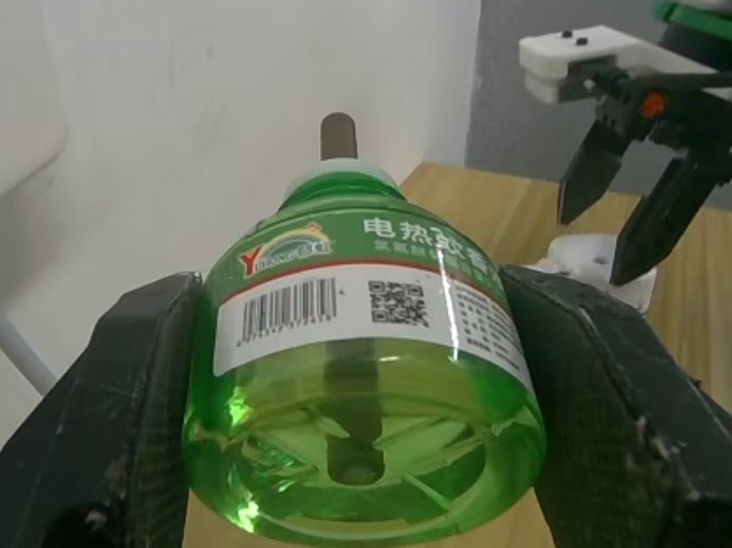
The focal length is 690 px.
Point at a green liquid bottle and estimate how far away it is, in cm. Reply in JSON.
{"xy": [361, 414], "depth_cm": 7.3}
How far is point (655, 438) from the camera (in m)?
0.061
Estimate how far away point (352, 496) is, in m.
0.084
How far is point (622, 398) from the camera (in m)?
0.065
